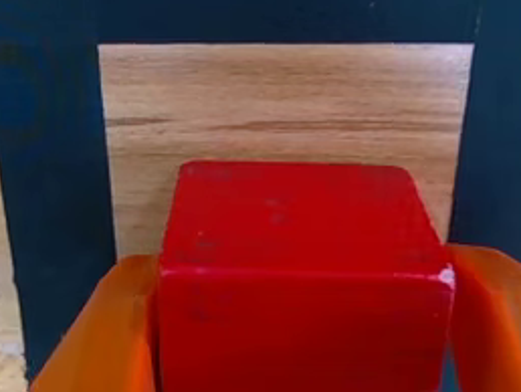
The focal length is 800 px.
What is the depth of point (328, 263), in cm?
10.6
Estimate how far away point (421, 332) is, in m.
0.107
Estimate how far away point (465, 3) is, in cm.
12.9
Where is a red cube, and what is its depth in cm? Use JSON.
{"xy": [301, 312], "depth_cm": 10.6}
